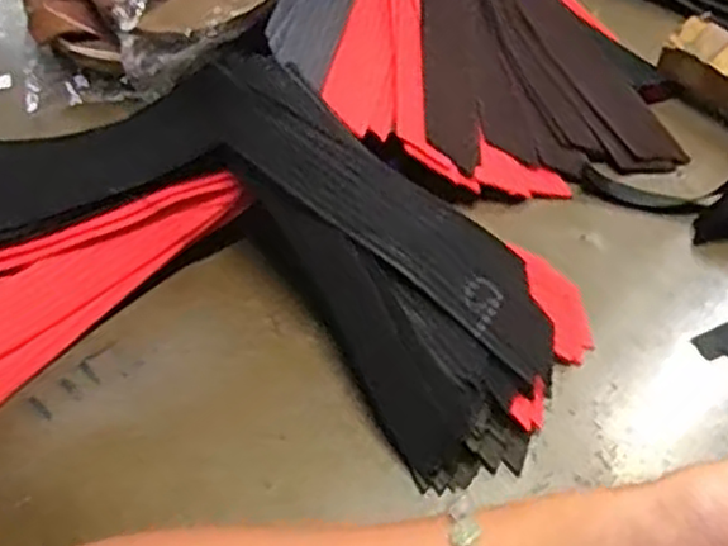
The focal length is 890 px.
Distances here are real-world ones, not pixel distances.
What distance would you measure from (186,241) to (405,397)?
15.0 centimetres

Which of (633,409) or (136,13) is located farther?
(136,13)

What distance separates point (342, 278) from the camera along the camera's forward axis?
46.1 centimetres

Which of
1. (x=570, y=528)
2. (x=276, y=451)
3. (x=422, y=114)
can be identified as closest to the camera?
(x=570, y=528)

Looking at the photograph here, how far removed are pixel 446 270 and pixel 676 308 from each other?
0.149 meters

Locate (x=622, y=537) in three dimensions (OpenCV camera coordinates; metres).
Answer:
(0.082, 0.084, 0.285)

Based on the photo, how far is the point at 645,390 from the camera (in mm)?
467

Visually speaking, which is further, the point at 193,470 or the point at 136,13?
the point at 136,13

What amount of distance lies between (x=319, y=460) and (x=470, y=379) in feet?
0.276

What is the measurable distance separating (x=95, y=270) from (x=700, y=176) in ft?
1.203

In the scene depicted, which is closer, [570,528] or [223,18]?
[570,528]

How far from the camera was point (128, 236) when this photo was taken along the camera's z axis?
478mm

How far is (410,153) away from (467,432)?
17.0 centimetres

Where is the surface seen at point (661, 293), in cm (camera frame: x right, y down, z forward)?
(16.9, 1.1, 50.4)

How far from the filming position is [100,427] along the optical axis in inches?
18.03

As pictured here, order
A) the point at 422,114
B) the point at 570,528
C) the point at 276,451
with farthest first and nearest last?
the point at 422,114, the point at 276,451, the point at 570,528

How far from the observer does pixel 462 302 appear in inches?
17.11

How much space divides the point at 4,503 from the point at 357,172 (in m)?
0.238

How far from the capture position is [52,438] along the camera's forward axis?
453 mm

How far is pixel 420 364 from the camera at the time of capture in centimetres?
43.5

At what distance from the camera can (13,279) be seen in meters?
0.469

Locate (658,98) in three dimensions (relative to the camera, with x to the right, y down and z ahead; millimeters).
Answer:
(192, -114, 575)

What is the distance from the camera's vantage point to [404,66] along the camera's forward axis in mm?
524
